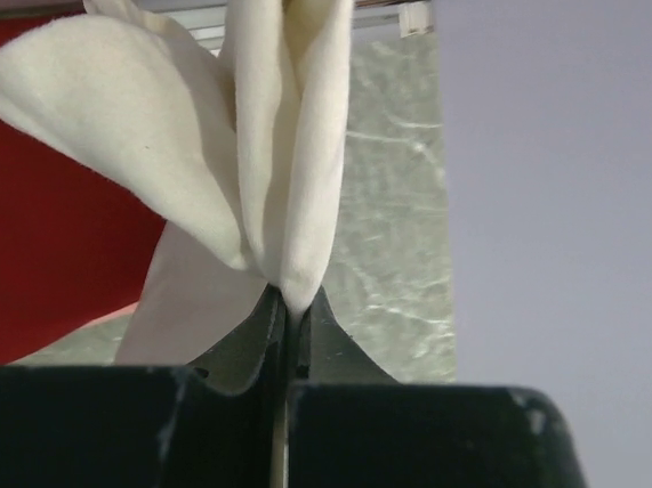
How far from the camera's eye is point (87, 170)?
0.311m

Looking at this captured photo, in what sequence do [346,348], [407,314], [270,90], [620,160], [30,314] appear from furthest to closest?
[407,314] > [620,160] > [30,314] > [270,90] > [346,348]

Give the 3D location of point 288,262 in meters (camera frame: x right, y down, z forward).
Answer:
(-0.011, 0.006, 0.133)

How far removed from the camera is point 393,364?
674 mm

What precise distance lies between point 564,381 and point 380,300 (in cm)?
26.0

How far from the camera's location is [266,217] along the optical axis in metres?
0.138

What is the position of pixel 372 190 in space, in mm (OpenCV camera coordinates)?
(57, -65, 549)

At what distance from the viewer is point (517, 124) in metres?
0.512

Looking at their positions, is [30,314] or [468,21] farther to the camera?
[468,21]

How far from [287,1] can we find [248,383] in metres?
0.105

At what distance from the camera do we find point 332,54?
123 mm

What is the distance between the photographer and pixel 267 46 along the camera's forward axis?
0.400ft

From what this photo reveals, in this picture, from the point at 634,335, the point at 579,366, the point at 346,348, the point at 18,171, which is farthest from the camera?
the point at 579,366

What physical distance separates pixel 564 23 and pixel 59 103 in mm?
468

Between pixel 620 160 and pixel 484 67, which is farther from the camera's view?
pixel 484 67

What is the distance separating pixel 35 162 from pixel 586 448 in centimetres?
69.7

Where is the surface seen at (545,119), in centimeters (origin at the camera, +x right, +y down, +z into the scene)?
(23.7, -13.5, 48.3)

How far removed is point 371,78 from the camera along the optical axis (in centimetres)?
50.8

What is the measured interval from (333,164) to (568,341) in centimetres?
54.1

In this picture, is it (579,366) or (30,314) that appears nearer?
(30,314)

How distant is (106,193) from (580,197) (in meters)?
0.463

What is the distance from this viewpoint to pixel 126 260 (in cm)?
33.6

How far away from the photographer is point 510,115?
1.687ft
